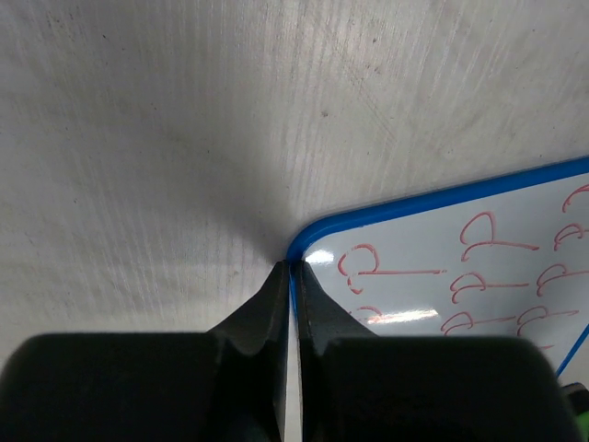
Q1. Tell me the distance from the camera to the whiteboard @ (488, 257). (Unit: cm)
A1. Roughly 18.3 cm from the viewpoint.

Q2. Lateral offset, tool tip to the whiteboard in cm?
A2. Roughly 10.6 cm to the right for the whiteboard.

